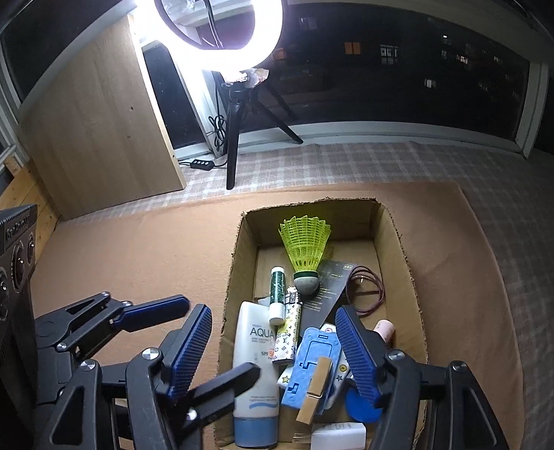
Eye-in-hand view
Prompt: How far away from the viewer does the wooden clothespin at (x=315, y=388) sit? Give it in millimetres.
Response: 145mm

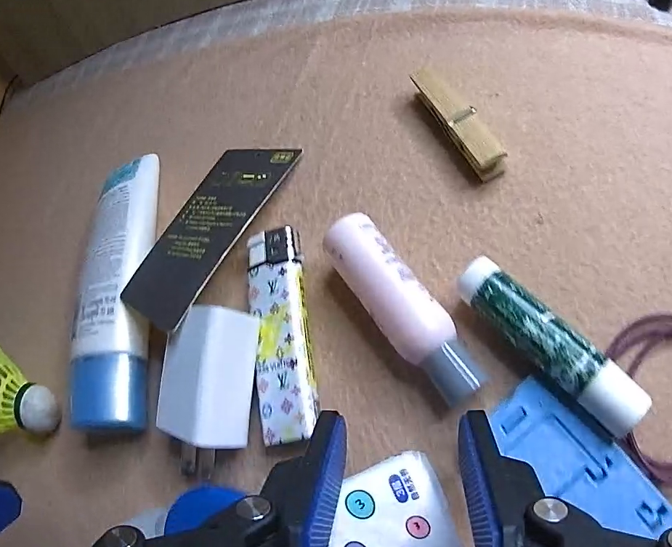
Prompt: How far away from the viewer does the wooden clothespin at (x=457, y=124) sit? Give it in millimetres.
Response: 158mm

